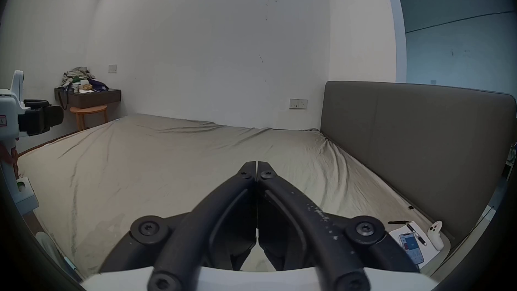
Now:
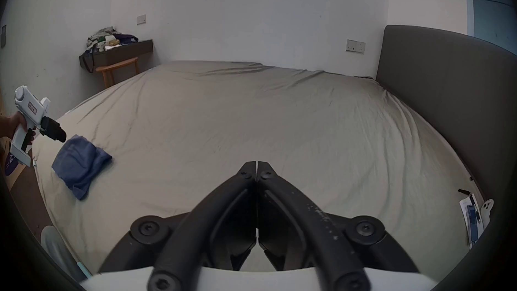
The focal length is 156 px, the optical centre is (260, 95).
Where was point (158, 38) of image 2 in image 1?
[126, 89]
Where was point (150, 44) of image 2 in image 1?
[118, 94]
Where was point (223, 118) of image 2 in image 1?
[173, 172]
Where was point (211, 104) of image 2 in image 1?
[165, 160]
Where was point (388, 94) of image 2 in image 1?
[328, 143]
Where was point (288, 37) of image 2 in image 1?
[237, 99]
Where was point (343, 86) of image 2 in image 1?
[283, 142]
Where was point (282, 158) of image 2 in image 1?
hidden
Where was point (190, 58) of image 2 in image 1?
[152, 112]
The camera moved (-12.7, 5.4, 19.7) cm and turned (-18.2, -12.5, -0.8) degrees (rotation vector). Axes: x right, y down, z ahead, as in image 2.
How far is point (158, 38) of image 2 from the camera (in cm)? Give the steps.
In image 1: (126, 89)
Lens distortion: too large to triangulate
Depth by eye ≈ 136.5 cm
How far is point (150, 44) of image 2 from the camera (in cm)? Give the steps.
In image 1: (118, 94)
Lens distortion: too large to triangulate
Depth by eye ≈ 137.1 cm
